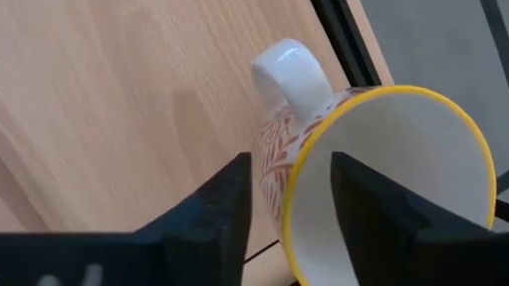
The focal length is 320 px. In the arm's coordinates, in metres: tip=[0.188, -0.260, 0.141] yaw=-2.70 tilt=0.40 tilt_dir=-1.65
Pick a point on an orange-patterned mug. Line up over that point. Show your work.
Orange-patterned mug: pixel (398, 126)
Spot straight below the gripper: (296, 162)
Offset right in the picture: about 0.048 m
Offset up in the picture: about 0.010 m
Picture right, in the arm's axes = (cos(yaw), sin(yaw)) = (cos(-2.70), sin(-2.70)) = (-0.904, -0.427)
Picture up, in the arm's axes = (-sin(yaw), cos(yaw)) = (0.427, -0.904)
Move = offset right * picture right + offset up * picture up = 0.048 * (-0.904, -0.427) + 0.010 * (0.427, -0.904) = (-0.039, -0.030) m
New position = tip + move = (0.188, -0.260) + (-0.039, -0.030) = (0.149, -0.290) m
Distance to move = sqrt((-0.039)^2 + (-0.030)^2) = 0.049 m
Lined up before moving (within 0.02 m)? 0.049 >= 0.02, so no
